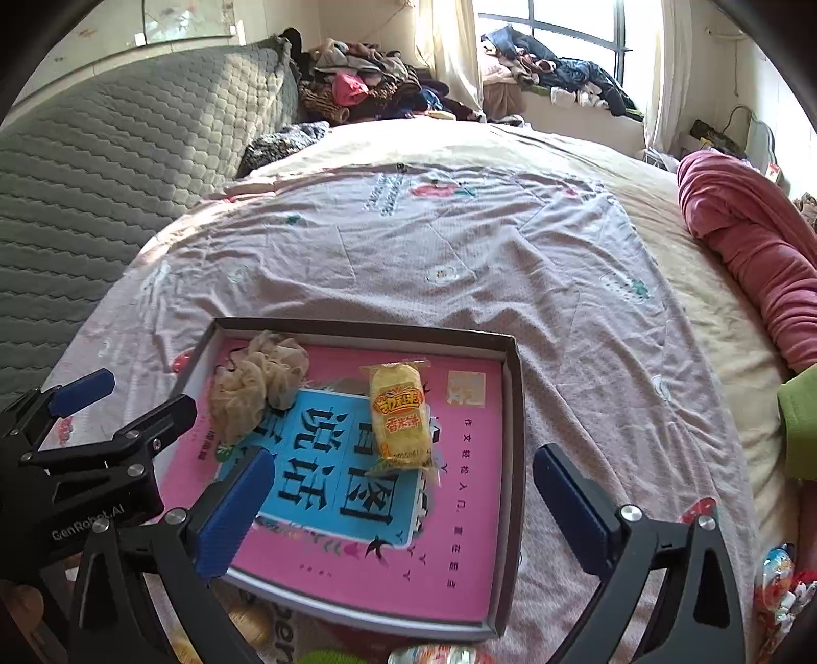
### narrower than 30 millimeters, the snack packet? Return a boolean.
false

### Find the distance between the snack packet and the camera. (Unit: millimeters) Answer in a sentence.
Relative to the camera, the snack packet sits at a depth of 217 millimeters.

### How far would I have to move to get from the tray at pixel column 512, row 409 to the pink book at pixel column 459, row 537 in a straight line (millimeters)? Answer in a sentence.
The direct distance between the tray and the pink book works out to 103 millimeters.

